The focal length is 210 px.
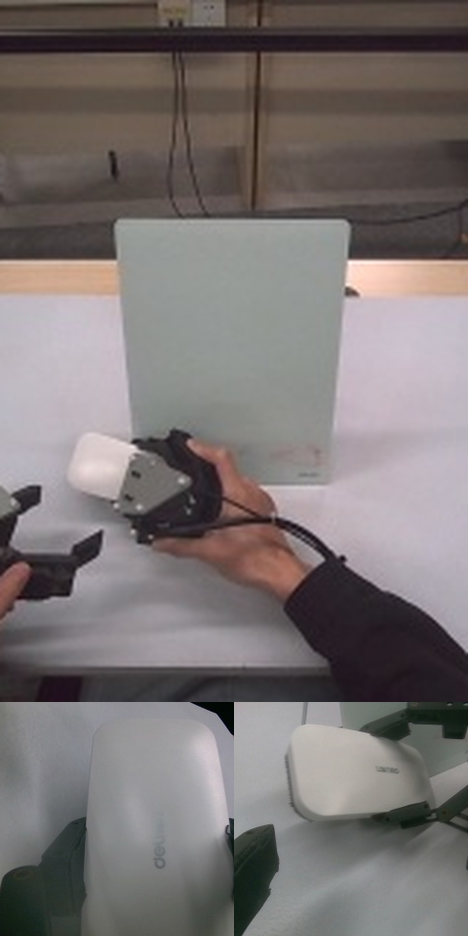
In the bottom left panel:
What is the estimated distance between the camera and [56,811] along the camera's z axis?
13.6cm

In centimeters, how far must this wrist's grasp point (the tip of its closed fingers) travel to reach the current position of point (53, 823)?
6.0

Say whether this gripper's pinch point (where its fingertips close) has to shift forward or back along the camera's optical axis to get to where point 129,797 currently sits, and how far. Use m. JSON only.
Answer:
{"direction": "back", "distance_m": 0.030}

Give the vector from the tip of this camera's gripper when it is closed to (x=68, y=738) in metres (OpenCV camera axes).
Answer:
(-0.058, -0.072, 0.065)

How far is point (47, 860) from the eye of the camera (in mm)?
65

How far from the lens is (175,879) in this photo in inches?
2.78

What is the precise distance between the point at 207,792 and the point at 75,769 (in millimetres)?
109

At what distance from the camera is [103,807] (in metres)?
0.081

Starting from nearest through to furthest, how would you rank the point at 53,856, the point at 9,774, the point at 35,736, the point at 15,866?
the point at 53,856 → the point at 15,866 → the point at 9,774 → the point at 35,736

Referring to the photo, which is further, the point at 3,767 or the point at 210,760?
the point at 3,767

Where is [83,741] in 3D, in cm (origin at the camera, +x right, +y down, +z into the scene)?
(-2.8, -6.6, 18.2)

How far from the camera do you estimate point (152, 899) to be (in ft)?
0.231

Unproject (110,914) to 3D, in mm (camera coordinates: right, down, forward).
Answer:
(-2, 32, 72)

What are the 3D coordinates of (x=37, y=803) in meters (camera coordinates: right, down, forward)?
(-0.048, -0.009, 0.133)

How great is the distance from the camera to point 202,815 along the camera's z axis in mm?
77

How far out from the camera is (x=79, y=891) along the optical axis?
7.1 centimetres

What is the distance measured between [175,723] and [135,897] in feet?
0.248

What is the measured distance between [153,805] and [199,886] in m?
0.033

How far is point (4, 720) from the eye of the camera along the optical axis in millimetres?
154

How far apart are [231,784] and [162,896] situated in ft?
0.854

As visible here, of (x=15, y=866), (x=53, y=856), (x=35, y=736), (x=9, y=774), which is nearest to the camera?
(x=53, y=856)

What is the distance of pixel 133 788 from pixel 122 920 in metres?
0.048

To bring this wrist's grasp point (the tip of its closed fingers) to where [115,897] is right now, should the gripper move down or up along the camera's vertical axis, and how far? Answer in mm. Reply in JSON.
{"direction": "down", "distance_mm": 20}

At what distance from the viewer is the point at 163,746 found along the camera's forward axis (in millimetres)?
88

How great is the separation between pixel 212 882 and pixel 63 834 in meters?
0.055

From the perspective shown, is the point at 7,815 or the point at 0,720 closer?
the point at 7,815
